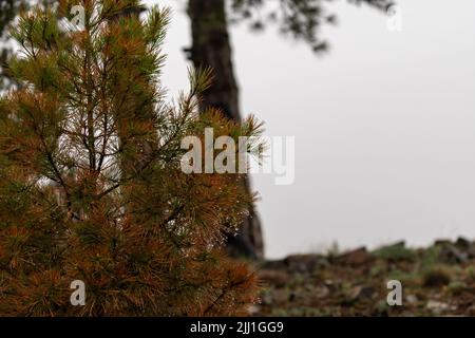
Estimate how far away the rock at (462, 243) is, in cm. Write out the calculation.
Edges: (456, 239), (470, 247)
True size ≈ 25.6 cm
Size in pixels = √((470 - 456)² + (247 - 239)²) = 16 px
Focal length ≈ 740 px
Distance from the camera = focal length · true size / size in pixels = 740 · 25.6 / 16 = 1184.0 cm
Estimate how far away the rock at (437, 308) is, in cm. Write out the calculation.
Edges: (426, 304), (447, 309)
True size ≈ 24.6 cm
Size in pixels = √((447 - 426)² + (309 - 304)²) = 22 px
Distance from the camera = focal length · true size / size in pixels = 740 · 24.6 / 22 = 827.5 cm
